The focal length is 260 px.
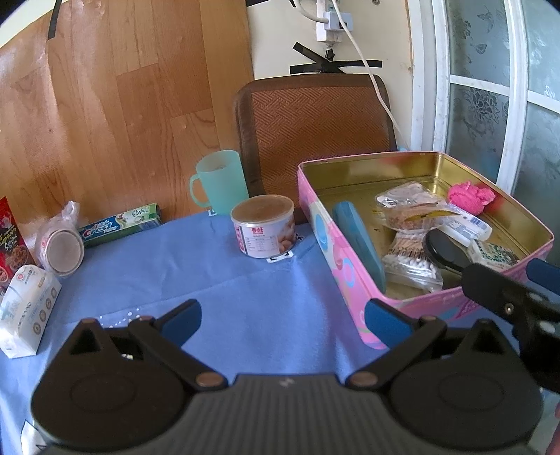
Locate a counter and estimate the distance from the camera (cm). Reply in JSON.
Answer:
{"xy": [245, 280], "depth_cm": 31.7}

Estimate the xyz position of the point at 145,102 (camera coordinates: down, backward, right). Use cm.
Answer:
(-26.8, -40.1, -27.3)

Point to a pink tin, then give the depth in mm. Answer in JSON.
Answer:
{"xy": [336, 259], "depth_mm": 278}

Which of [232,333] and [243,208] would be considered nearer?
[232,333]

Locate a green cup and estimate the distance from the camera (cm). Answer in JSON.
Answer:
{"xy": [219, 182], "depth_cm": 44.1}

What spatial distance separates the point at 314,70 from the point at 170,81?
0.298m

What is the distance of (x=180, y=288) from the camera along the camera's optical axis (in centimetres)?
31.6

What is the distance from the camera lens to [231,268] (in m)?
0.340

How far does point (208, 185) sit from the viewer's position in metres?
0.443

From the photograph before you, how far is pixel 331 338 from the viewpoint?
0.232 metres

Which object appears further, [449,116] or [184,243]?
[449,116]

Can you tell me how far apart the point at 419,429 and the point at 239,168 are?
462 millimetres

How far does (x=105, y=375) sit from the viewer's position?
0.164ft

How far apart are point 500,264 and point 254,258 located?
0.327 meters

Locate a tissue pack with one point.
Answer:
(26, 312)

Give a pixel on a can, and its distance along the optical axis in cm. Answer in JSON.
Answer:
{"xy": [263, 226], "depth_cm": 32.4}

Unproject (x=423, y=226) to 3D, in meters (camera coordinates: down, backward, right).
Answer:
(-0.016, -0.289, 0.170)

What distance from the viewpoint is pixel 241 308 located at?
28.0cm

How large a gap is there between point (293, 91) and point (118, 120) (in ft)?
1.185

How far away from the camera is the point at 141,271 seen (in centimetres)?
35.2

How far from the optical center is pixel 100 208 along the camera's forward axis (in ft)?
1.560

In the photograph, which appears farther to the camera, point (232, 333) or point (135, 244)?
point (135, 244)

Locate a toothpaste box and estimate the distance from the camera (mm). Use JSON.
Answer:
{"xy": [121, 224], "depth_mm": 445}
